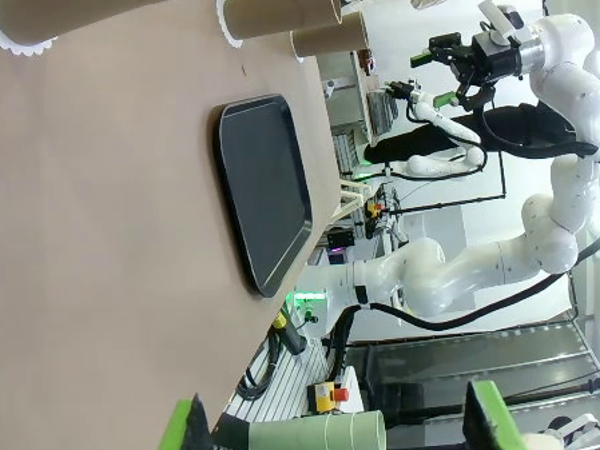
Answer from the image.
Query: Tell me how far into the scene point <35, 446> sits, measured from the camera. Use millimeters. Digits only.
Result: 240
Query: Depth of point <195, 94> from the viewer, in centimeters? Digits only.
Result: 55.1
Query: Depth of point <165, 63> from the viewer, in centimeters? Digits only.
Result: 48.4
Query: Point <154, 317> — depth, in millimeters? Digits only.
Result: 402
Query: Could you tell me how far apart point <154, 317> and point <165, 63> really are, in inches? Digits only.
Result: 10.4
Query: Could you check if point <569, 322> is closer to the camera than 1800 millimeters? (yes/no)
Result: no
